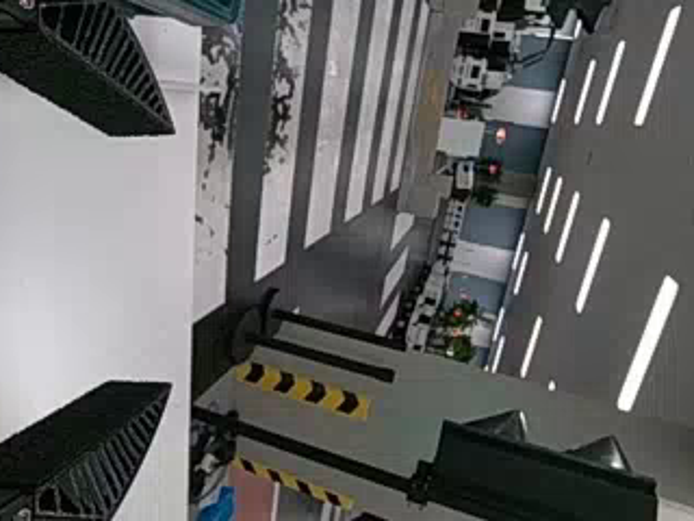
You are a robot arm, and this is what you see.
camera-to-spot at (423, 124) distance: 674 cm.
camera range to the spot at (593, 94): 871 cm.
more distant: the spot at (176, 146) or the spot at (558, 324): The spot at (558, 324).
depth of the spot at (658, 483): 227 cm.
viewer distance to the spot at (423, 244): 1174 cm.
